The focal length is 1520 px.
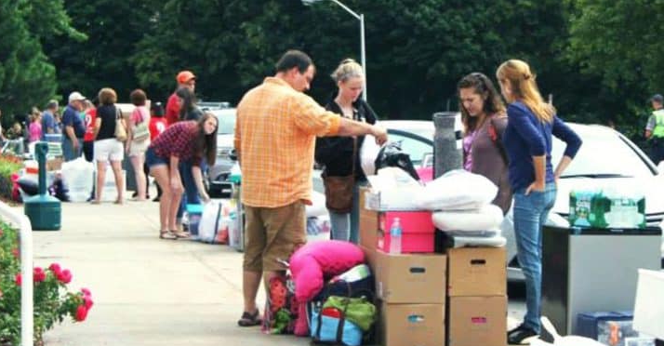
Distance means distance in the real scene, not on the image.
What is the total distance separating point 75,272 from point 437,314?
17.1 feet

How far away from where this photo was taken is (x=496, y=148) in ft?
33.3

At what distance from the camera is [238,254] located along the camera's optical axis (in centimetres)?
1602

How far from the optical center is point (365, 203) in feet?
32.5

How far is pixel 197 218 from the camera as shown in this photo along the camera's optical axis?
17.5m

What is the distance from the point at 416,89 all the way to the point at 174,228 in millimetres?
51301

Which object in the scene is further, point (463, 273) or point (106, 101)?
point (106, 101)

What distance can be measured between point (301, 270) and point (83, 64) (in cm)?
6731

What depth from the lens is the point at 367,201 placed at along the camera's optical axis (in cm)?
976

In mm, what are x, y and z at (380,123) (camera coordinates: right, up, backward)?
(400, 408, -12486)

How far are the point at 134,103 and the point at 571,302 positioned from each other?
1516cm

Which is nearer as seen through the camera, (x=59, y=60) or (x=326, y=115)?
(x=326, y=115)

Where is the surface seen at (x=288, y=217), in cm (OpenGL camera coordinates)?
(-28, -29, -1004)

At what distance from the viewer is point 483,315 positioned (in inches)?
374

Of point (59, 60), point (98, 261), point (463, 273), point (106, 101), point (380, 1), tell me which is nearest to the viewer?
point (463, 273)

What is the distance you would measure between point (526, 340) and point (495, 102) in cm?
161

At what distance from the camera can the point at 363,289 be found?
9717mm

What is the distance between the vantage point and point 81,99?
2799cm

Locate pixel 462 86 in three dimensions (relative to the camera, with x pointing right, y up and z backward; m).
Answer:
(0.88, 0.58, -10.23)

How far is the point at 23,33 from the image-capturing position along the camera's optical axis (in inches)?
2033

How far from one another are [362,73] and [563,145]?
11.0ft

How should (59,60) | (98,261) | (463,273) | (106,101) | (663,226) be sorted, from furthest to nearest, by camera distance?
(59,60), (106,101), (98,261), (663,226), (463,273)
